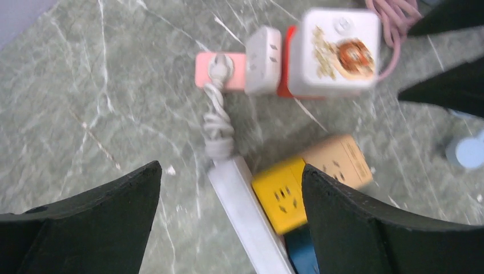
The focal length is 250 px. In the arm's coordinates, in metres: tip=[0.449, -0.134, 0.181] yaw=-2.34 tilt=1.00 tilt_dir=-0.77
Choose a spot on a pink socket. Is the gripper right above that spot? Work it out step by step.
Pink socket: pixel (236, 83)
Spot straight below the gripper: (234, 166)
Gap right in the picture ~ -0.002 m
Gap up in the picture ~ 0.098 m
Picture right, in the arm's axes = (cos(yaw), sin(yaw)) = (cos(-2.34), sin(-2.34)) = (-0.696, -0.718)
Picture up, in the arm's axes = (-sin(yaw), cos(yaw)) = (0.718, -0.696)
Move = gap right * picture right + gap up * picture up = -0.002 * (-0.696, -0.718) + 0.098 * (0.718, -0.696) = (0.072, -0.067) m
New position = tip + move = (0.449, -0.134) + (0.072, -0.067) = (0.521, -0.201) m
Length of the move = sqrt(0.072**2 + (-0.067)**2) = 0.098 m
Lined up (within 0.02 m)? 0.098 >= 0.02, so no
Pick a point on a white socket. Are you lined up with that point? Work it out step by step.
White socket: pixel (264, 42)
Spot straight below the gripper: (234, 166)
Gap right in the picture ~ 0.027 m
Gap up in the picture ~ 0.123 m
Picture right, in the arm's axes = (cos(yaw), sin(yaw)) = (cos(-2.34), sin(-2.34)) = (-0.696, -0.718)
Picture up, in the arm's axes = (-sin(yaw), cos(yaw)) = (0.718, -0.696)
Move = gap right * picture right + gap up * picture up = 0.027 * (-0.696, -0.718) + 0.123 * (0.718, -0.696) = (0.070, -0.105) m
New position = tip + move = (0.449, -0.134) + (0.070, -0.105) = (0.519, -0.239) m
Length of the move = sqrt(0.070**2 + (-0.105)**2) = 0.126 m
Lined up (within 0.02 m)? 0.126 >= 0.02, so no
